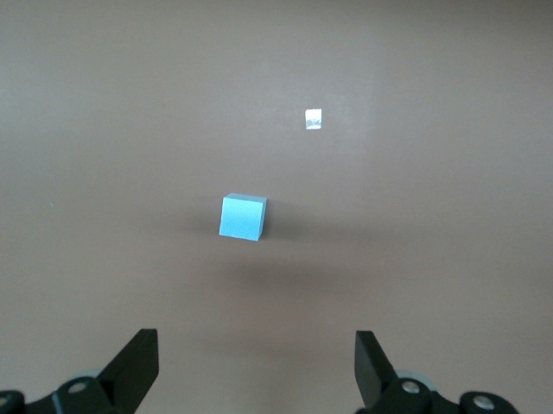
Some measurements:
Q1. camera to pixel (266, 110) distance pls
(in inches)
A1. roughly 21.1 inches

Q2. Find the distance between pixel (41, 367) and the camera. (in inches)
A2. roughly 25.3 inches

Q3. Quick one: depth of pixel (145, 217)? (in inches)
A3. roughly 22.8 inches

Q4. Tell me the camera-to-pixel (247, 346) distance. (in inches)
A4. roughly 24.0 inches

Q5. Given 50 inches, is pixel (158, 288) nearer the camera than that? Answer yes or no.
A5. yes

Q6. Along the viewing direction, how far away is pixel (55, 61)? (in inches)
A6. roughly 21.4 inches

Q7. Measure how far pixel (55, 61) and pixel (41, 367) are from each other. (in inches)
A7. roughly 22.3 inches

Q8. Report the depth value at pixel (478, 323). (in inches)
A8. roughly 22.6 inches

